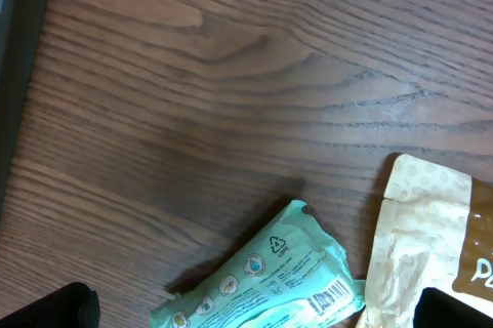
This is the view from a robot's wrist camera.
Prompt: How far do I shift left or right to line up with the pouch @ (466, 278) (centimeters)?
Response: right: 11.2 centimeters

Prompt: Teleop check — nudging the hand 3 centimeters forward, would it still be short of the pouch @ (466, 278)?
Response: yep

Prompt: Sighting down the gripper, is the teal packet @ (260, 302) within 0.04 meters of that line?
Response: nope

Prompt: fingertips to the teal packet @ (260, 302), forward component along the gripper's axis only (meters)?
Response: 0.076 meters

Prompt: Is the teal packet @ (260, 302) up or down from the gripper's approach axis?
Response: down

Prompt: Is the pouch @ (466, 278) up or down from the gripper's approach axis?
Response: down

